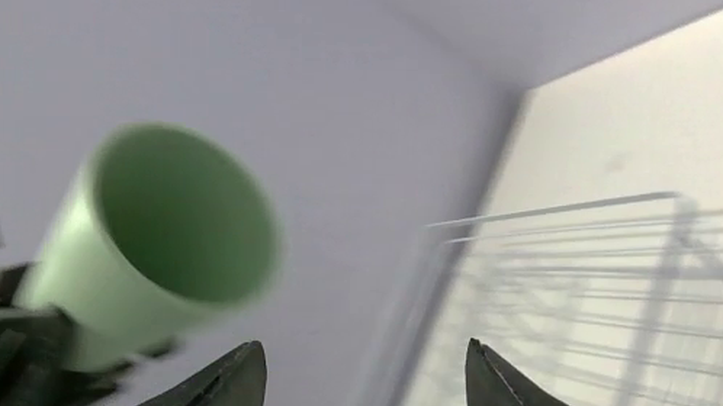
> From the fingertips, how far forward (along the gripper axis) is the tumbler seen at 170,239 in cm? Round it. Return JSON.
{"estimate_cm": 12}
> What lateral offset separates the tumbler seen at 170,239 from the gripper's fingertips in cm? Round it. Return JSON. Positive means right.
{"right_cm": -11}
